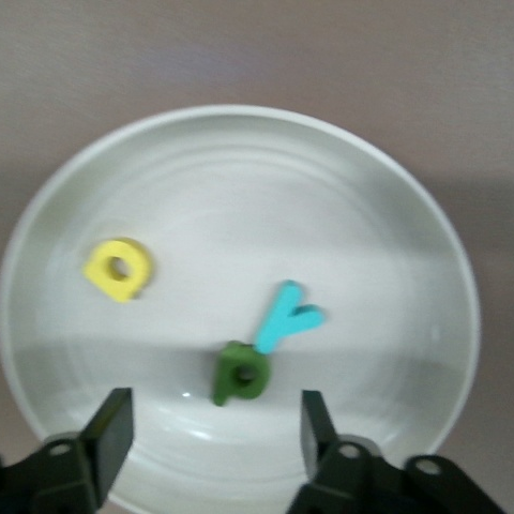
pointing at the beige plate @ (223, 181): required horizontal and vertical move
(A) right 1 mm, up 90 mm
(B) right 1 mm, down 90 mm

(A)

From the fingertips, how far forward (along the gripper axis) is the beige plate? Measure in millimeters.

15 mm

